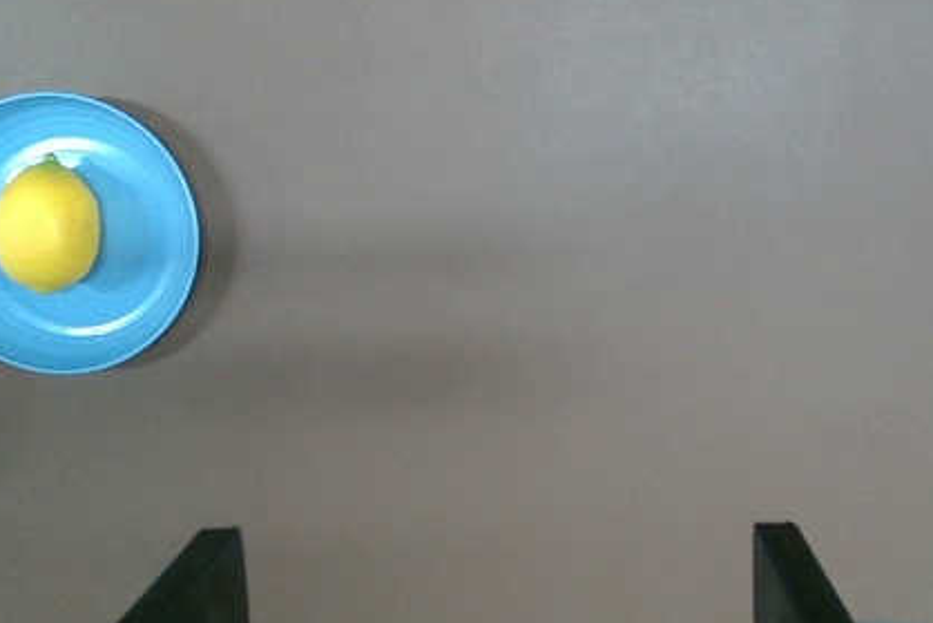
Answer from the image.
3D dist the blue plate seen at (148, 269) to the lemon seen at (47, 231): 7.3 cm.
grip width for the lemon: 7.4 cm.
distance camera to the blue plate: 61.1 cm.
